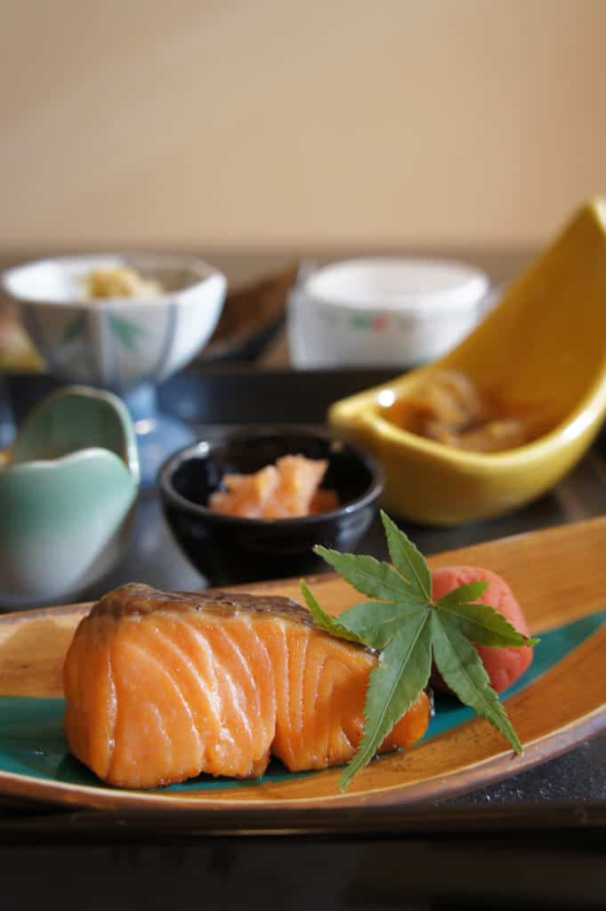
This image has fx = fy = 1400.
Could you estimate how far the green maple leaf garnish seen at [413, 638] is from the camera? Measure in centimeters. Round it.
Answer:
approximately 35cm
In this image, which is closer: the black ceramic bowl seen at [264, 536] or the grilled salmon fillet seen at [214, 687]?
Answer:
the grilled salmon fillet
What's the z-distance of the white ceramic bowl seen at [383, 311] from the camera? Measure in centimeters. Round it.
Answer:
approximately 57cm
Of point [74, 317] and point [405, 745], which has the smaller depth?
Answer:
point [405, 745]
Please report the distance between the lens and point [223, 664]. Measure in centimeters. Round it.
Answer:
approximately 34cm
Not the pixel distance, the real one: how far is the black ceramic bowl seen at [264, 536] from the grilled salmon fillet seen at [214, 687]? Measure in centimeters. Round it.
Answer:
approximately 7cm
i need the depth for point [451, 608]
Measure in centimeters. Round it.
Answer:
approximately 35cm
